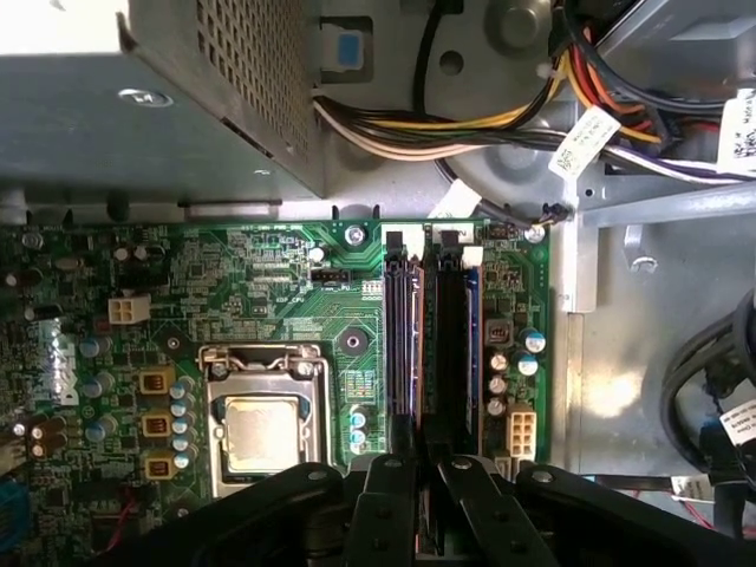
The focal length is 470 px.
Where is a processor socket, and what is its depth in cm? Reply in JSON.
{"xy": [266, 390], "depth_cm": 19.0}
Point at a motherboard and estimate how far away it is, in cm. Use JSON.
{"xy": [184, 360], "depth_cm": 19.3}
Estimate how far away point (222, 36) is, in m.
0.073
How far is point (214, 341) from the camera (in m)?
0.191
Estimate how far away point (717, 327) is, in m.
0.196
